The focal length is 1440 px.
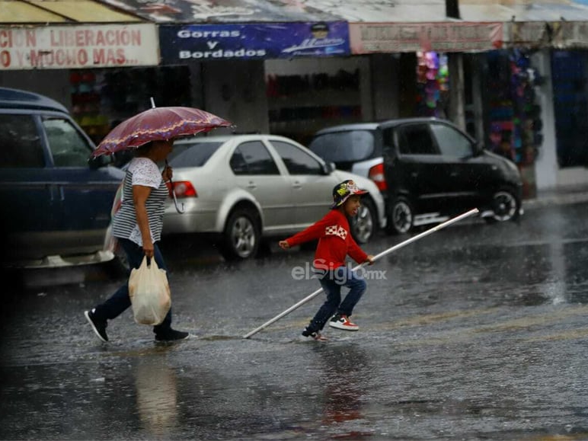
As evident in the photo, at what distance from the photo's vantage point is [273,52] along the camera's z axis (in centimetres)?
2255

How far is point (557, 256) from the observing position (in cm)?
1572

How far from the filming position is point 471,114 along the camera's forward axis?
29.7 meters

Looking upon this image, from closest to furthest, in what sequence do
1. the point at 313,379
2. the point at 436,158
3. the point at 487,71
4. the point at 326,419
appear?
the point at 326,419 → the point at 313,379 → the point at 436,158 → the point at 487,71

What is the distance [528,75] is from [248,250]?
1402 centimetres

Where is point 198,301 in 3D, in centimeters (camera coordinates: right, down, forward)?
(-87, 74, 1304)

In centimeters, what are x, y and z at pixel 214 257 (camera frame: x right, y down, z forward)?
(-104, 48, 1878)

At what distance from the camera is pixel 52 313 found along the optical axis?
41.3 ft

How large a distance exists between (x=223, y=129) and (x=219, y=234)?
7.76 m

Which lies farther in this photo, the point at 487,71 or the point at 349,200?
the point at 487,71

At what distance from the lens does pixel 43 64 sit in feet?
63.5

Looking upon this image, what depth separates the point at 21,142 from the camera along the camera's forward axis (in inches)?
590

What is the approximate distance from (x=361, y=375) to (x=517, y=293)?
169 inches

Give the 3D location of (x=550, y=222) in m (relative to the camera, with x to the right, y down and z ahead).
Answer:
(3.88, 0.03, 21.76)

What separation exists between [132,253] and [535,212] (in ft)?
51.9

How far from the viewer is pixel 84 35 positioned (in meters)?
19.7

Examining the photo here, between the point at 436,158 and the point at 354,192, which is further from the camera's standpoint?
the point at 436,158

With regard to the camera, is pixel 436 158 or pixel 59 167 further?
pixel 436 158

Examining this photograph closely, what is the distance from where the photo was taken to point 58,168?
15.2 m

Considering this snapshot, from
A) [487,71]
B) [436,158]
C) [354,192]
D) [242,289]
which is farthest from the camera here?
[487,71]

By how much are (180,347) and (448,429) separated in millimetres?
3724

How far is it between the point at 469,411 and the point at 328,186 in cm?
1227

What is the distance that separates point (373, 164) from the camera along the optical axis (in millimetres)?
20598
